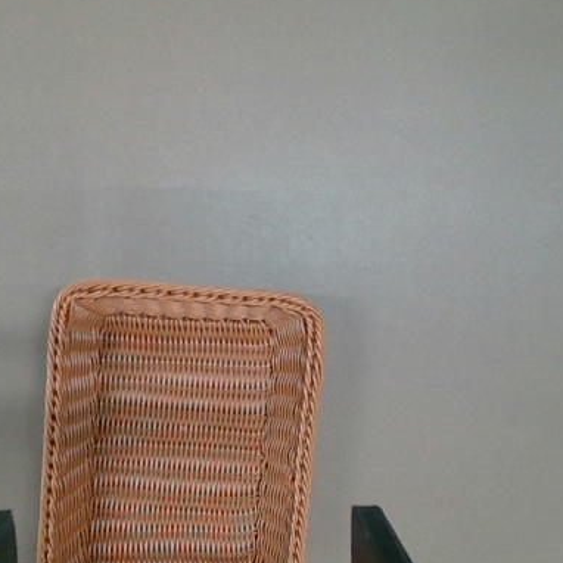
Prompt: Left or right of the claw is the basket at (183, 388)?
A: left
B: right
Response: A

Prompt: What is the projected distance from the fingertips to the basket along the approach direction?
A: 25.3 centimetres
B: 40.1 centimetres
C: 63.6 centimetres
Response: B

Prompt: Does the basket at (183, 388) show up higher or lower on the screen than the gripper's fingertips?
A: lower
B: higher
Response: B

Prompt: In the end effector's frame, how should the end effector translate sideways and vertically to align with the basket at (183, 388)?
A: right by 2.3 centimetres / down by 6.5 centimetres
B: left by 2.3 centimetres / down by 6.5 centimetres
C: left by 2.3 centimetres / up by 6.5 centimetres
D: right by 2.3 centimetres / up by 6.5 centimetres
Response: B

